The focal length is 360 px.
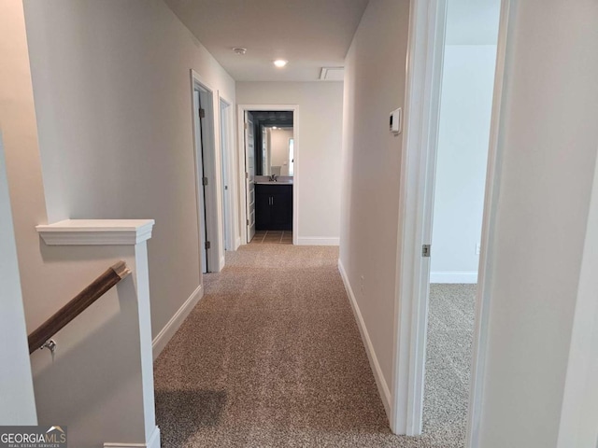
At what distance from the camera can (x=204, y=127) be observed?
3854 millimetres

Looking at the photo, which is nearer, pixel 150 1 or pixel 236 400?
pixel 236 400

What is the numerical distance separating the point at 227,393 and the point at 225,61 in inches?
138

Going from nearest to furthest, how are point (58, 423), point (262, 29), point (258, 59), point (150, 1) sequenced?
point (58, 423) → point (150, 1) → point (262, 29) → point (258, 59)

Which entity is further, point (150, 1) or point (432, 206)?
point (150, 1)

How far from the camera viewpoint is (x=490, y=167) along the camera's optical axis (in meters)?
0.88

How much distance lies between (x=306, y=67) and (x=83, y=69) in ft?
10.2

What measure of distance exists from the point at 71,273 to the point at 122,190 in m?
0.69

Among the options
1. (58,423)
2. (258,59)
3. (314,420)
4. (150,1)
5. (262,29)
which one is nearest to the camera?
(58,423)

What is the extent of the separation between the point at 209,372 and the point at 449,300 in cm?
228

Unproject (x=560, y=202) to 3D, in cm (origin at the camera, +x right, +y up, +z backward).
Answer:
(48, 4, -66)

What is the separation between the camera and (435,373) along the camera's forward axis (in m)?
2.19

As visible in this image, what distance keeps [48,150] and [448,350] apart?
100 inches

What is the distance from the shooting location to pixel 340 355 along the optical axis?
239 cm

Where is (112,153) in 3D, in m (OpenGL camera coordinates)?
(-0.98, 0.37, -1.89)

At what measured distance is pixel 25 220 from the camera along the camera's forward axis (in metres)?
1.41

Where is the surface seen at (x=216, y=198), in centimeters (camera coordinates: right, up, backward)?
(-93, 29, -403)

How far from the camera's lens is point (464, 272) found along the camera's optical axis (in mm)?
3816

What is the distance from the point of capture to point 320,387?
203cm

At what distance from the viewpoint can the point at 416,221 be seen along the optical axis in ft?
5.06

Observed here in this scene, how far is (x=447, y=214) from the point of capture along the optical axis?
373 centimetres

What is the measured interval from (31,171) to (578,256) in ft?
5.69

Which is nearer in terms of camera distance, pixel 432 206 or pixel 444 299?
pixel 432 206
